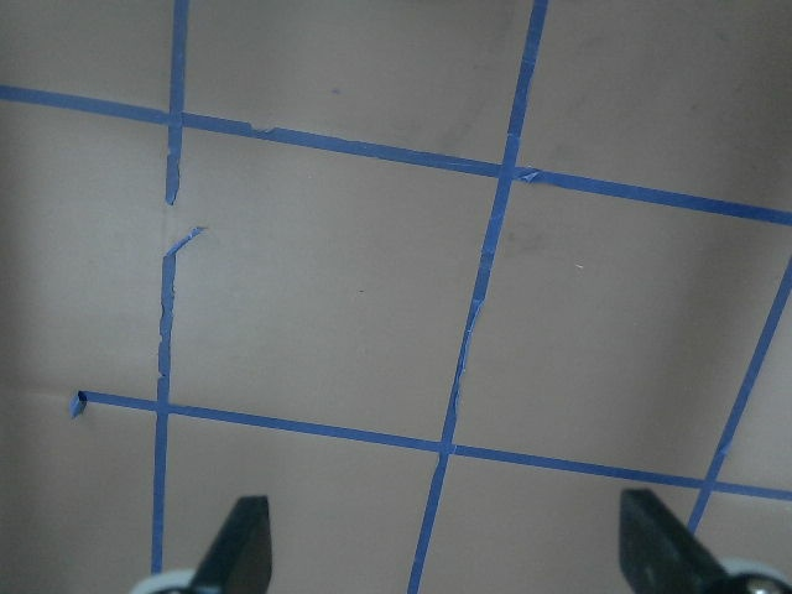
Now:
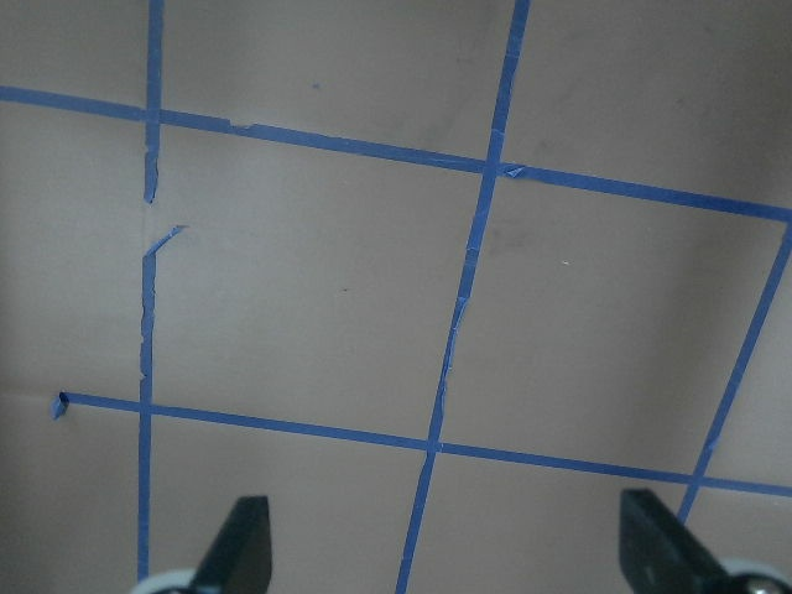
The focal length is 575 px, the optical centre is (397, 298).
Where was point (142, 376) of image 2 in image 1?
[160, 376]
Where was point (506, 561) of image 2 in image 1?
[518, 564]
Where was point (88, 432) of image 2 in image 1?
[105, 431]
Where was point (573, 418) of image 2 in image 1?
[586, 422]
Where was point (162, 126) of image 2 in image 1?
[184, 129]
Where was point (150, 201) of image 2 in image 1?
[171, 202]
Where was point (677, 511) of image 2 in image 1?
[687, 516]
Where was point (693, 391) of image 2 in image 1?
[706, 395]
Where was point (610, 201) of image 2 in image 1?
[624, 205]
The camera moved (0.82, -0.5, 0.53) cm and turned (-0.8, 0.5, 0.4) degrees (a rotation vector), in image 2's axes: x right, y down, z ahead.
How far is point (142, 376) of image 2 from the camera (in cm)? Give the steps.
In image 1: (160, 376)
Lens distortion: small
Corrected for the turn = (160, 376) rotated by (0.8, -0.5, -0.4) degrees = (155, 370)
Shift in x = 155 − 142 = 13 px
Pixels from centre = 155 − 397 = -242 px
Depth = (focal length × move right − pixels from centre × move ahead) ÷ shift = (575 × 0.82 − (-242) × 0.53) ÷ 13 = (471.5 − (-128.26)) ÷ 13 = 599.76 ÷ 13 = 46.1 cm
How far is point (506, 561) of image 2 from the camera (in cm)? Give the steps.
In image 1: (518, 564)
Lens distortion: small
Corrected for the turn = (518, 564) rotated by (0.8, -0.5, -0.4) degrees = (514, 553)
Shift in x = 514 − 506 = 8 px, too small to triangulate
Estimated depth ≈ 53.0 cm
